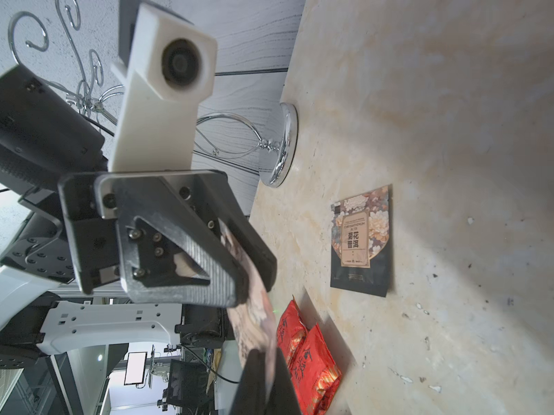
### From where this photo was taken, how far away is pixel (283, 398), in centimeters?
6.2 centimeters.

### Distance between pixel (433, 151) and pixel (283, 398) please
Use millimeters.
180 millimeters.

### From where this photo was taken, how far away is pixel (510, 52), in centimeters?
14.3 centimeters.

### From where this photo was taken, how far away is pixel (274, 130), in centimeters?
43.9 centimeters.

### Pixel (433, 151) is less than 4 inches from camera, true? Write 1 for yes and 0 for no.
0

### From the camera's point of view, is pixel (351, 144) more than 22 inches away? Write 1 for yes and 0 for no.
0

